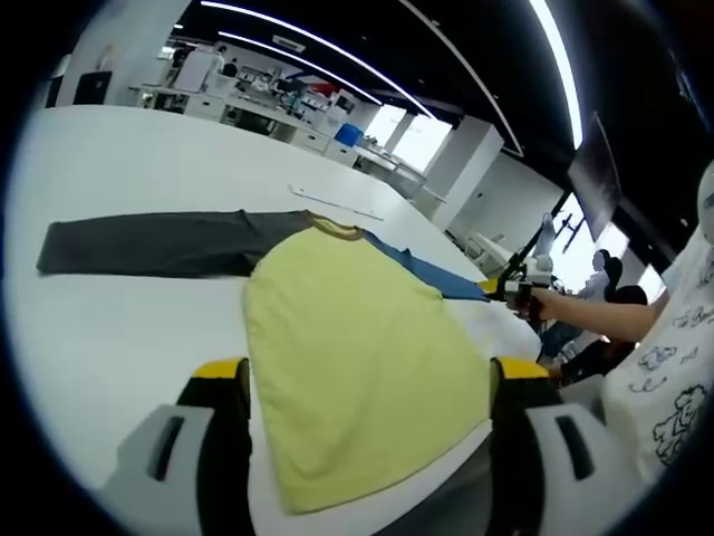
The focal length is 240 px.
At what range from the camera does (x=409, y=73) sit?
12.078 feet

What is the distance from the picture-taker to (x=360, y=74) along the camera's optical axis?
4738mm

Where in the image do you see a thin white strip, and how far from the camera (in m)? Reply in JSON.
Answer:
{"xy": [335, 202], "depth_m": 0.593}

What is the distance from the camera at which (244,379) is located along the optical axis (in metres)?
0.093

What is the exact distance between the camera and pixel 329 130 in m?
2.321

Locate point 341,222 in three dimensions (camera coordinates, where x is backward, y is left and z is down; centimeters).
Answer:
(-51.4, 5.6, -8.6)

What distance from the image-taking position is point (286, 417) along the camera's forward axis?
14.6 cm

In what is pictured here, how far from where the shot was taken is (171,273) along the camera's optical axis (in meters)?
0.177

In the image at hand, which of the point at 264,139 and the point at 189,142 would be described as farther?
the point at 264,139

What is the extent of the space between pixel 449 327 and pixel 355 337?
0.666 feet

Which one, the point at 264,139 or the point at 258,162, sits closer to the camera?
the point at 258,162

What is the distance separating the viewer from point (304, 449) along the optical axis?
0.130m

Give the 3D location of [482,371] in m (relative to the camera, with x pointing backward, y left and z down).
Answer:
(-0.326, -0.191, 0.181)

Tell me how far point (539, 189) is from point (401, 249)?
5.282 meters

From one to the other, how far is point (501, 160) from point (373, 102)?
4251mm

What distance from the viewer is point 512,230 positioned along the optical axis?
4407 mm

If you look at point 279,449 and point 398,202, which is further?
point 398,202

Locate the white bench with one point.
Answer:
(122,324)

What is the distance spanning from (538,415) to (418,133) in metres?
6.728

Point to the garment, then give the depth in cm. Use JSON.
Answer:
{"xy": [346, 345], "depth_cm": 24.0}
